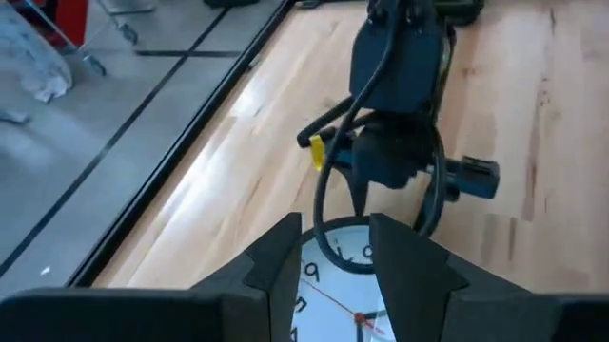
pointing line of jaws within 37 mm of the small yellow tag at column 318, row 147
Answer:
yes
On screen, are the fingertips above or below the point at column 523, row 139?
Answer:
The fingertips appear below the point at column 523, row 139 in the shot.
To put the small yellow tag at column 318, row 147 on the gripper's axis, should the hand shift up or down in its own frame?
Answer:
Move down.
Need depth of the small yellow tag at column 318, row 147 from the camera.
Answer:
Estimated at 302 mm.
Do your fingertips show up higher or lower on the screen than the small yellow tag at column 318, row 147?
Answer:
In the image, the fingertips appear lower than the small yellow tag at column 318, row 147.
